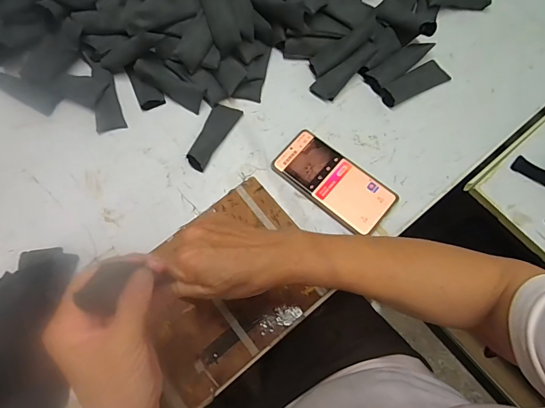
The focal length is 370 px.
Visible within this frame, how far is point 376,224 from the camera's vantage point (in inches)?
18.26

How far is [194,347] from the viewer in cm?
42.0

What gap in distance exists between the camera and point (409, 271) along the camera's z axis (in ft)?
1.014

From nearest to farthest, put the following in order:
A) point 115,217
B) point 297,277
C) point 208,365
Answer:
point 297,277 → point 208,365 → point 115,217

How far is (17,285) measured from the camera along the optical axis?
1.501ft

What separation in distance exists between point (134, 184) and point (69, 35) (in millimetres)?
240

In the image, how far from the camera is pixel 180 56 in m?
0.499

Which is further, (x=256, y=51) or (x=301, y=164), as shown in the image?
(x=256, y=51)

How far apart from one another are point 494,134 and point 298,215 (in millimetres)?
293

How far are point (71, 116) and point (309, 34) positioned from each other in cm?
36.7

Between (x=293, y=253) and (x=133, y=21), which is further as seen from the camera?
(x=133, y=21)

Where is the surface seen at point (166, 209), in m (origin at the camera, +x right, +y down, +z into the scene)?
(-0.140, 0.007, 0.488)

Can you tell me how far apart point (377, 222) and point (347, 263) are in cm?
18.1

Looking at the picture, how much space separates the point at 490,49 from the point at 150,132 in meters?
0.539

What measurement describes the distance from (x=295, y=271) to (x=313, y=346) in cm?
21.6

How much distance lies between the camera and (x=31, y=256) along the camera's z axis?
47.3 centimetres

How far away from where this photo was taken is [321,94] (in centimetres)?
53.6

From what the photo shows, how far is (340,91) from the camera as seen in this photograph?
54.0cm

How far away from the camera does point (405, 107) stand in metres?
0.532

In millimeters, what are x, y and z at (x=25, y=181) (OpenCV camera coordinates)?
(-343, -31, 511)

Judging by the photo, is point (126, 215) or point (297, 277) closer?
point (297, 277)

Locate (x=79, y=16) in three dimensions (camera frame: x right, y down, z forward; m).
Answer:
(-0.285, -0.278, 0.544)

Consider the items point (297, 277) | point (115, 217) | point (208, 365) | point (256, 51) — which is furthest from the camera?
point (256, 51)
